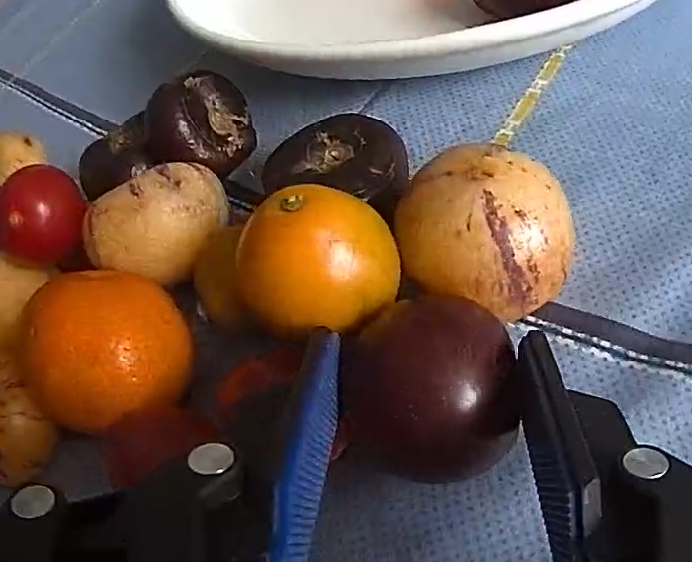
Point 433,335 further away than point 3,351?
No.
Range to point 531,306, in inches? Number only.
5.3
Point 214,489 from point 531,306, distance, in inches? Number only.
3.4
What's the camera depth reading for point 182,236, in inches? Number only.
6.3
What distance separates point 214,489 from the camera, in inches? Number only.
3.0
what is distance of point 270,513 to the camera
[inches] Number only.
3.0
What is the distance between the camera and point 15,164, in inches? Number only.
9.0
